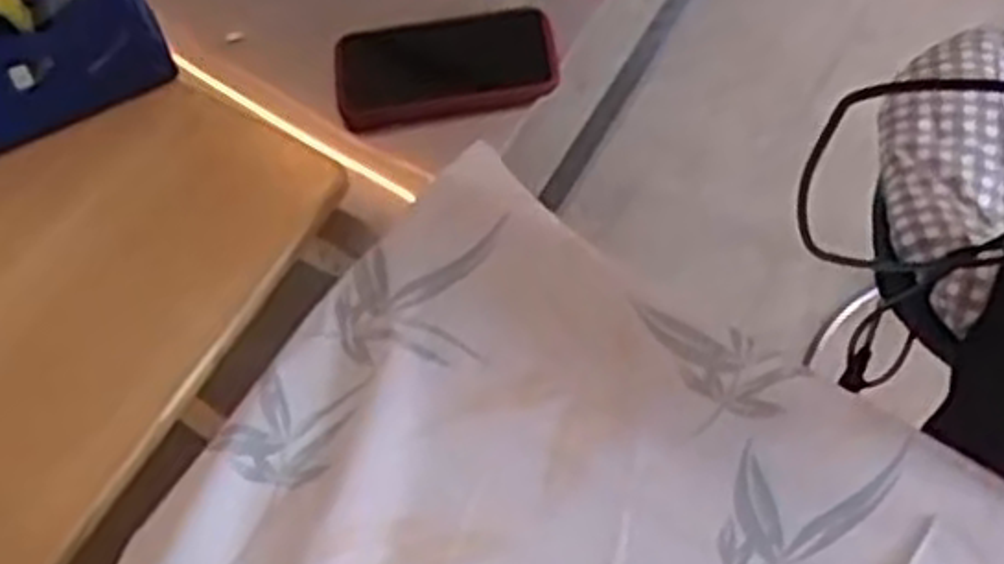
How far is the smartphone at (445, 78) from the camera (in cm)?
95.2
